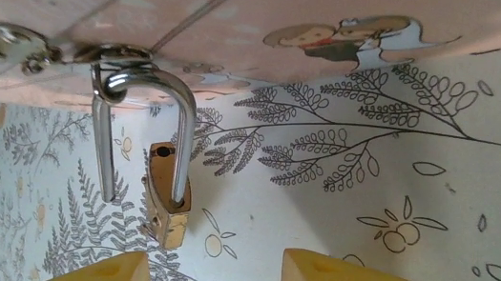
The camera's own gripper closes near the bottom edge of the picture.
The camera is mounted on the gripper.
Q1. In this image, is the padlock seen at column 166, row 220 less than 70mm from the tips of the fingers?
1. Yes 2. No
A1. 1

